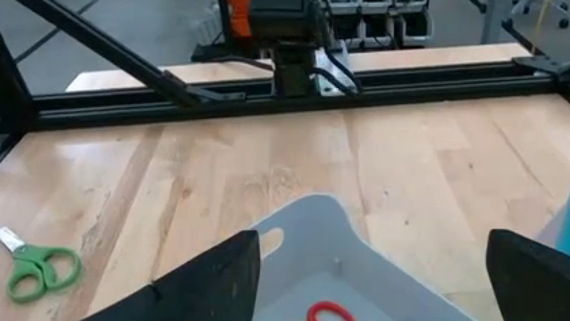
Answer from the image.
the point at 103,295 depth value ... 0.37 metres
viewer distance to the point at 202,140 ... 0.55 metres
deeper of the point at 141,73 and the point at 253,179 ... the point at 141,73
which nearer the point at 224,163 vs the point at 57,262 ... the point at 57,262
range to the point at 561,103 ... 0.54 metres
